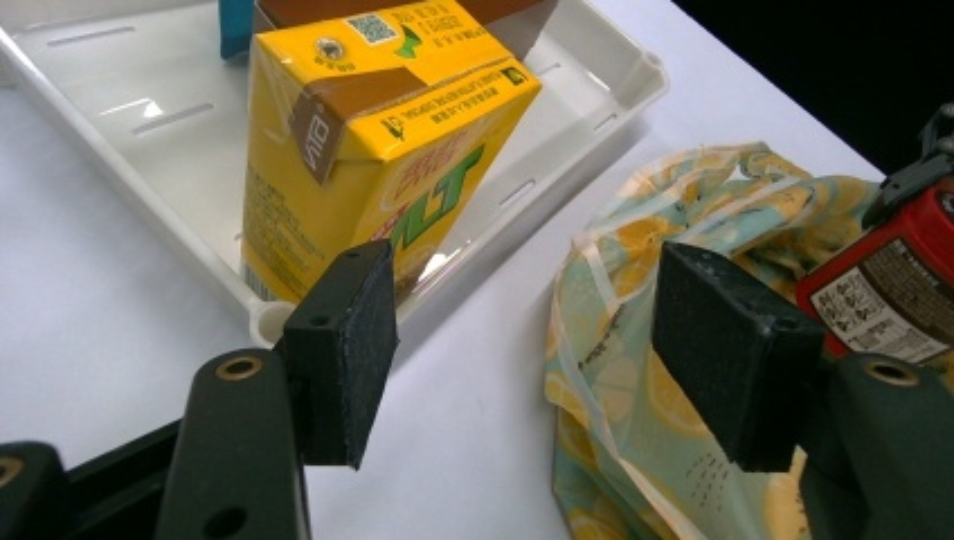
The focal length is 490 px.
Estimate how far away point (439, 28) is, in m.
0.13
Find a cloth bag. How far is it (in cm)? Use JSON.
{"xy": [646, 480], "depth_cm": 16.1}
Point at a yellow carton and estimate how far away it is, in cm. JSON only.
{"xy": [392, 93], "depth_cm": 11.0}
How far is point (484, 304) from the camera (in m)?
0.23
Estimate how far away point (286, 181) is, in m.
0.12
